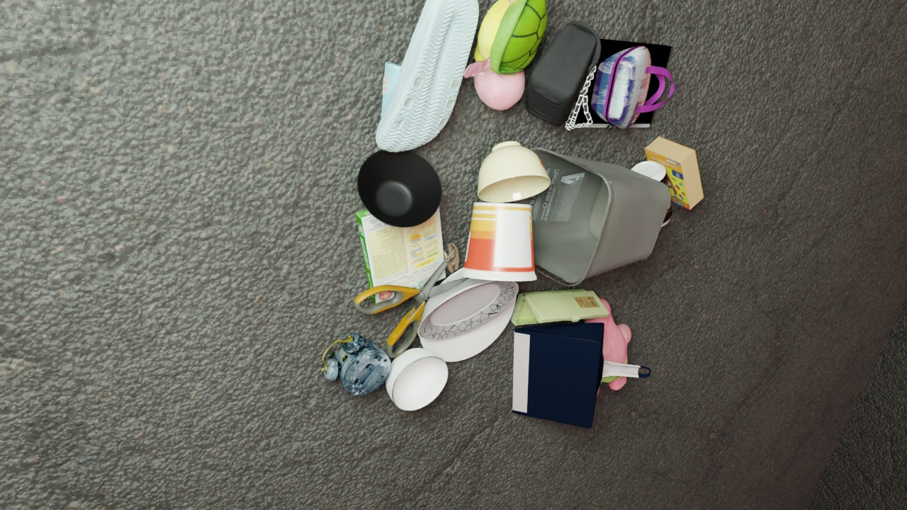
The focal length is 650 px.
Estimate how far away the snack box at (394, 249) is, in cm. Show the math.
Endpoints: (361, 249), (443, 249)
Physical span ≈ 13.0 cm
Span in pixels = 443 - 361 = 82 px
Distance from the camera = focal length × physical span / span in pixels = 650 × 13.0 / 82 = 103.0 cm
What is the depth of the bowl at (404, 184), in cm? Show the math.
Endpoints: (357, 189), (441, 189)
Physical span ≈ 12.3 cm
Span in pixels = 441 - 357 = 84 px
Distance from the camera = focal length × physical span / span in pixels = 650 × 12.3 / 84 = 95.2 cm
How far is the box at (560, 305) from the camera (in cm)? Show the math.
Endpoints: (511, 317), (607, 310)
Physical span ≈ 19.4 cm
Span in pixels = √((607 - 511)² + (317 - 310)²) = 96 px
Distance from the camera = focal length × physical span / span in pixels = 650 × 19.4 / 96 = 131.4 cm
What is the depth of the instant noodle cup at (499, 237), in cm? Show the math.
Endpoints: (499, 203), (499, 281)
Physical span ≈ 12.9 cm
Span in pixels = 281 - 203 = 78 px
Distance from the camera = focal length × physical span / span in pixels = 650 × 12.9 / 78 = 107.5 cm
